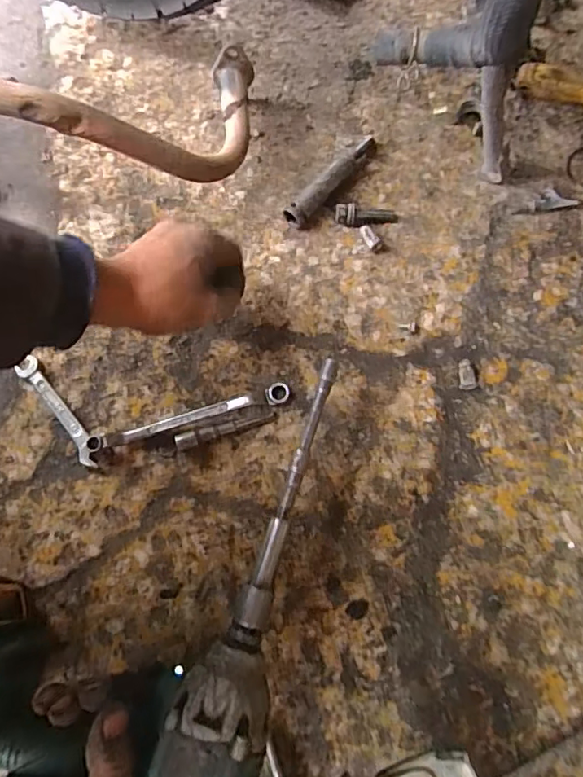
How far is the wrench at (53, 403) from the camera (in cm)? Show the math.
Edge pixels: (23, 361), (98, 466)
True span across the line of sight ≈ 10.7 cm
Span in the image = sqrt((98 - 23)^2 + (466 - 361)^2) = 129 px
Focal length ≈ 540 px
Depth = focal length * true span / span in the image = 540 * 10.7 / 129 = 44.8 cm
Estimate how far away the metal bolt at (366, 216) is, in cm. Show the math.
Edge pixels: (335, 216), (398, 216)
True span across the line of sight ≈ 5.8 cm
Span in the image = 398 - 335 = 63 px
Depth = focal length * true span / span in the image = 540 * 5.8 / 63 = 49.7 cm
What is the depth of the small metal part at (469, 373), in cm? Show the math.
Edge pixels: (466, 359), (468, 391)
True span across the line of sight ≈ 2.7 cm
Span in the image = sqrt((468 - 466)^2 + (391 - 359)^2) = 32 px
Depth = focal length * true span / span in the image = 540 * 2.7 / 32 = 45.6 cm
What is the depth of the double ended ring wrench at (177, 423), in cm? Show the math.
Edge pixels: (91, 453), (293, 395)
True span across the line of sight ≈ 17.2 cm
Span in the image = sqrt((293 - 91)^2 + (453 - 395)^2) = 210 px
Depth = focal length * true span / span in the image = 540 * 17.2 / 210 = 44.2 cm
